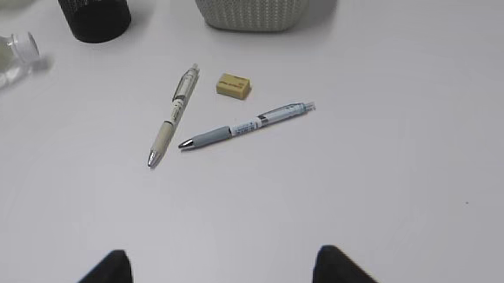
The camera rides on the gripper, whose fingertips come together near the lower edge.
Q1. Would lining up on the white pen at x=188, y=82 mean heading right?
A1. Nope

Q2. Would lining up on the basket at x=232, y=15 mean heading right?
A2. Yep

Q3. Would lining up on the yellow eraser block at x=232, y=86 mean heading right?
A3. Yep

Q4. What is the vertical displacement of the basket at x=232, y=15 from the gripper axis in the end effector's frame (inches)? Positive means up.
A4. +2

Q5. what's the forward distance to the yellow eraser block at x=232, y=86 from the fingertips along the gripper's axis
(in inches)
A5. 14

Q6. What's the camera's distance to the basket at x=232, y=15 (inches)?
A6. 19

